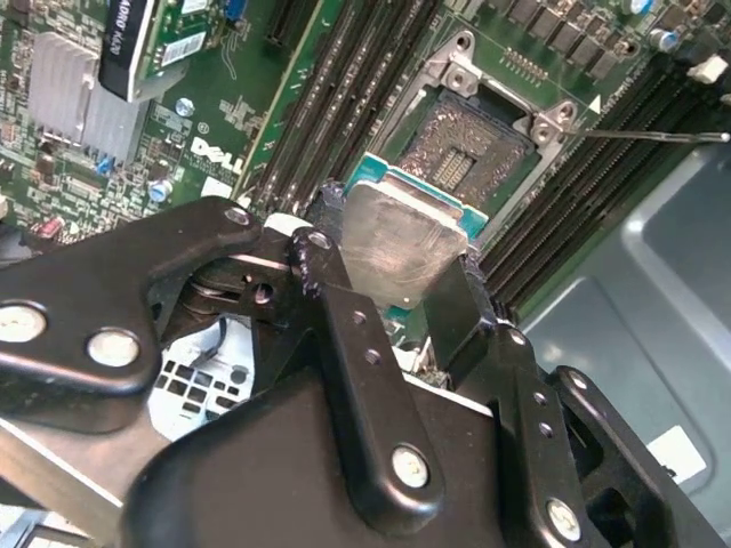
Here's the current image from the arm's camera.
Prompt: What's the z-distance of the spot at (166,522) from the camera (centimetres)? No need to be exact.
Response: 5 cm

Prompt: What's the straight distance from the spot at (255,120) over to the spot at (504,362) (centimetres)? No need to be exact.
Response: 16 cm

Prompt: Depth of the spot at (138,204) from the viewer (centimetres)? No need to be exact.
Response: 23 cm

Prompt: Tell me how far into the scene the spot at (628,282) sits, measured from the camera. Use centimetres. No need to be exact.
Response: 21 cm

